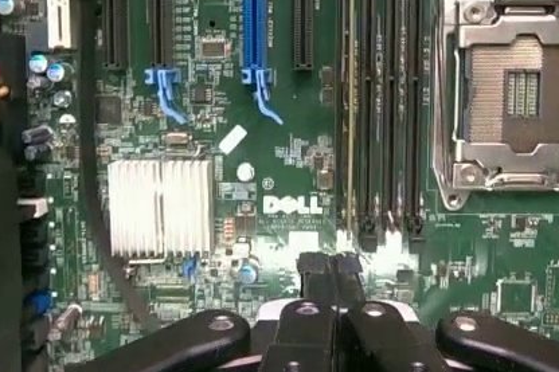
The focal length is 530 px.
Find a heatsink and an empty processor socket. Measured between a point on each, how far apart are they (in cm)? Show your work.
Heatsink: pixel (161, 206), depth ~ 23.2 cm
Empty processor socket: pixel (522, 93), depth ~ 23.1 cm
Gap across the image ~ 16.5 cm
Depth gap = 23.2 - 23.1 = 0.1 cm
Distance = sqrt(gap across the image**2 + depth gap**2) = sqrt(16.5**2 + 0.1**2) = 16.5 cm
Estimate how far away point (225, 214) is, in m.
0.240
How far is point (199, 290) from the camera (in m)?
0.243
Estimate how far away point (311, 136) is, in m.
0.236
